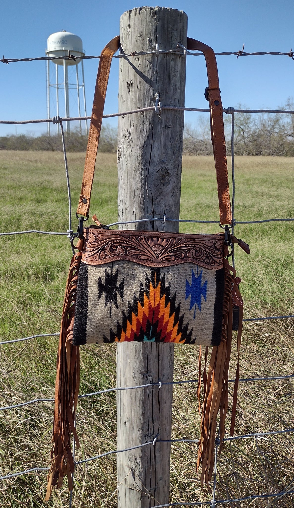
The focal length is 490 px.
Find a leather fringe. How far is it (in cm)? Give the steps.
Pixel: (65, 387)
Endpoints: (46, 499), (79, 242)
Size in pixels = sqrt((79 - 46)**2 + (499 - 242)**2) = 259 px
Actual size ~ 45.2 cm
Depth = focal length * actual size / size in pixels = 490 * 45.2 / 259 = 85.5 cm
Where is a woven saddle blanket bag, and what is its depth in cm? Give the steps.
Pixel: (152, 293)
Endpoints: (70, 489), (187, 40)
Size in pixels = sqrt((187 - 70)**2 + (489 - 40)**2) = 464 px
Actual size ~ 77.3 cm
Depth = focal length * actual size / size in pixels = 490 * 77.3 / 464 = 81.6 cm
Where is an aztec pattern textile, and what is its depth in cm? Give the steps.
Pixel: (148, 290)
Endpoints: (77, 288), (222, 292)
Size in pixels = sqrt((222 - 77)**2 + (292 - 288)**2) = 145 px
Actual size ~ 24.0 cm
Depth = focal length * actual size / size in pixels = 490 * 24.0 / 145 = 81.1 cm
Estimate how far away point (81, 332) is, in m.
0.814
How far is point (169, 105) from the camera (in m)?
0.820
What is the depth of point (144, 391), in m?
0.929
